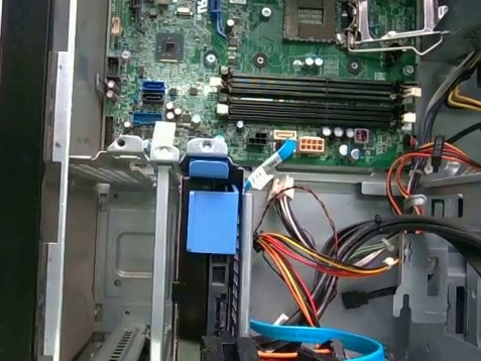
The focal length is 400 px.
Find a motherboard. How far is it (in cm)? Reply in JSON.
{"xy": [225, 49], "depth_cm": 31.4}
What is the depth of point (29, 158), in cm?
15.2
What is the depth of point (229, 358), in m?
0.145
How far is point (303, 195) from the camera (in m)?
0.322
